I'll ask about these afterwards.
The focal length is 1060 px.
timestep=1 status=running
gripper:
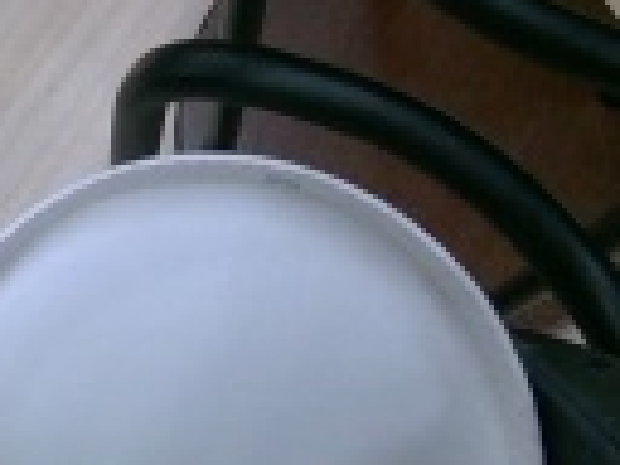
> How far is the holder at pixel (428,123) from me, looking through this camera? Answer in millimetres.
About 114 mm
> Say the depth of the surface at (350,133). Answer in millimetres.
About 116 mm
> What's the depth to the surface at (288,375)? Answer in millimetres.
About 83 mm
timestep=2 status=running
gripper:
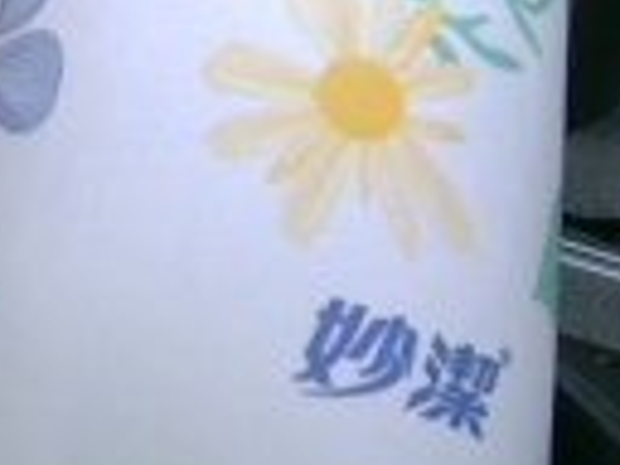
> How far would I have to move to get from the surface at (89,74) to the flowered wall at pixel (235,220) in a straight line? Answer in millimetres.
About 15 mm
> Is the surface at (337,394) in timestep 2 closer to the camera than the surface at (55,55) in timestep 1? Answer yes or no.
Yes
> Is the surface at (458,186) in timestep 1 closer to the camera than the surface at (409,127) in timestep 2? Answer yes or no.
No
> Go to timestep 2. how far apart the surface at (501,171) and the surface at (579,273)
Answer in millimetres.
About 1458 mm
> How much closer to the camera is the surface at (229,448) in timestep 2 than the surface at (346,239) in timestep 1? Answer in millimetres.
24 mm
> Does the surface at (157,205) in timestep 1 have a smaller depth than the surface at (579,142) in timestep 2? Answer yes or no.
Yes
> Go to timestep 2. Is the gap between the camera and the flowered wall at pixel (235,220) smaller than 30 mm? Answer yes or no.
No
